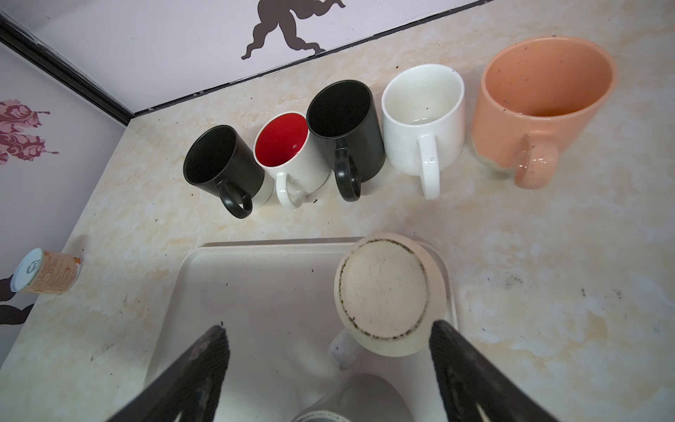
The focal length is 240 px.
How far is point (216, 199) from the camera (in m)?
0.424
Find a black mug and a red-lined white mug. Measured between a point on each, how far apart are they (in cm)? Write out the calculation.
Black mug: at (343, 123), depth ≈ 32.0 cm
Red-lined white mug: at (301, 179), depth ≈ 31.0 cm
Difference in the image plane ≈ 9.1 cm
Depth difference = 32.0 − 31.0 = 1.0 cm
Distance = √(difference in the image plane² + depth difference²) = √(9.1² + 1.0²) = 9.2 cm
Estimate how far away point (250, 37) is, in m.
0.514
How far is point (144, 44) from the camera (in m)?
0.548
